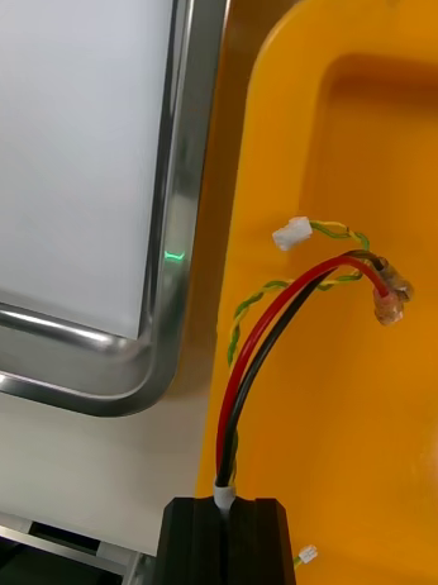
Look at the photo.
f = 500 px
Q: Need the farther of point [17, 580] and point [410, 94] from the camera.
(A) point [410, 94] (B) point [17, 580]
A: B
Q: Distance of the metal tray near [193, 119] from the lens?
(A) 16.0 cm (B) 7.6 cm (C) 11.0 cm
A: A
Q: Please report the distance between the lens and point [66, 52].
(A) 18.2 cm (B) 37.5 cm
A: A
Q: Depth estimate for point [109, 250], please.
(A) 21.3 cm (B) 14.0 cm
A: A
Q: I want to know how far point [394, 476] is from the camera.
(A) 23.1 cm (B) 41.4 cm
A: A
Q: Is it the case that point [67, 417] is closer to the camera than point [112, 3]?
(A) Yes (B) No
A: B
Q: So how far is point [394, 476] from the metal tray near [193, 119]?
(A) 10.2 cm (B) 32.1 cm (C) 5.8 cm (D) 18.1 cm
A: D
Q: Please compute the straight-line distance between point [17, 580] and point [112, 3].
(A) 170.2 cm (B) 117.2 cm (C) 55.5 cm (D) 80.7 cm
A: C
